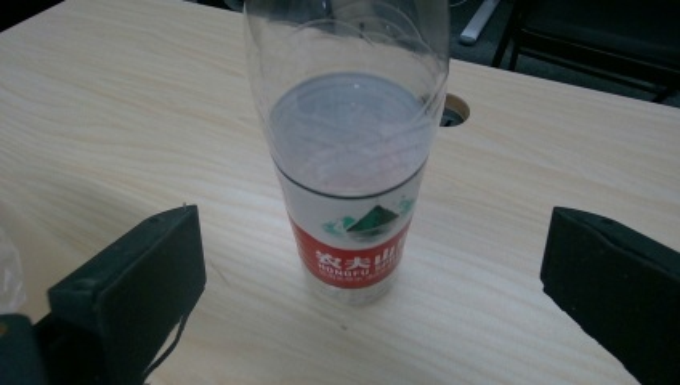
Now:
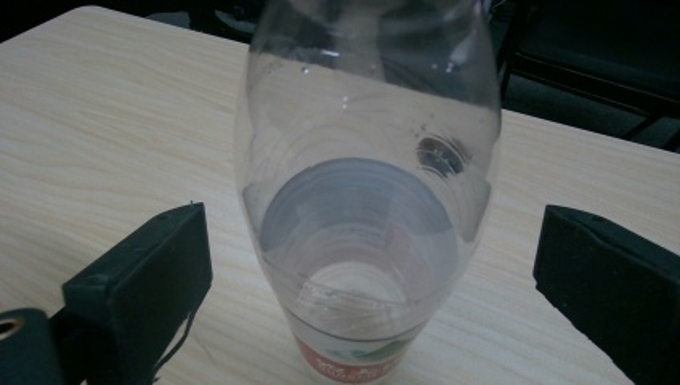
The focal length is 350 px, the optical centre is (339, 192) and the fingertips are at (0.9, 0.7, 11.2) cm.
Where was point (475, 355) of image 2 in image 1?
[465, 278]
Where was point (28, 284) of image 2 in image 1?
[64, 223]
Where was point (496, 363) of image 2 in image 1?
[484, 284]
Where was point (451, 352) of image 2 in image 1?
[442, 275]
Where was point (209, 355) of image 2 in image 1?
[224, 279]
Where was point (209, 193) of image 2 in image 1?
[222, 146]
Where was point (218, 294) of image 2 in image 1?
[233, 230]
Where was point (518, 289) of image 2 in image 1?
[509, 225]
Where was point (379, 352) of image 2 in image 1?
[367, 231]
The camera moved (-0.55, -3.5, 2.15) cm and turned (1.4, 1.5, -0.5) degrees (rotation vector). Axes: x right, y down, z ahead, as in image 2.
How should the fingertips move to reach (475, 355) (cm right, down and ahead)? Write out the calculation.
Match in image 1: (465, 278)
Lens distortion: small
Without the rotation = (465, 278) rotated by (-1.4, -1.5, 0.5) degrees = (455, 287)
Disparity in y = 287 − 355 = -68 px
Pixels from centre = 287 − 192 = 95 px
Depth = (focal length × move down − pixels from centre × move ahead) ÷ disparity = (350 × (-3.5) − 95 × 2.15) ÷ (-68) = (-1225 − 204.25) ÷ (-68) = -1429.25 ÷ (-68) = 21.0 cm
Right of the camera = (x − centre x) × depth ÷ focal length = (475 − 339) × 21.0 ÷ 350 = 8.2 cm
Down from the camera = (y − centre y) × depth ÷ focal length = (355 − 192) × 21.0 ÷ 350 = 9.8 cm
Offset = (right, down, depth) − fingertips = (8.2, 9.8, 21.0) − (0.9, 0.7, 11.2) = (7.3, 9.1, 9.8) cm
Would the fingertips close on that exact spot? no
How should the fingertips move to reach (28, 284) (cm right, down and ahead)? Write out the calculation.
Match in image 1: (64, 223)
Lens distortion: small
Without the rotation = (64, 223) rotated by (-1.4, -1.5, 0.5) degrees = (48, 230)
Disparity in y = 230 − 284 = -54 px
Pixels from centre = 230 − 192 = 38 px
Depth = (focal length × move down − pixels from centre × move ahead) ÷ disparity = (350 × (-3.5) − 38 × 2.15) ÷ (-54) = (-1225 − 81.7) ÷ (-54) = -1306.7 ÷ (-54) = 24.2 cm
Right of the camera ≈ -21.8 cm
Down from the camera ≈ 6.5 cm
Offset = (right, down, depth) − fingertips = (-21.8, 6.5, 24.2) − (0.9, 0.7, 11.2) = (-22.7, 5.8, 13.0) cm
Would the fingertips close on that exact spot? no
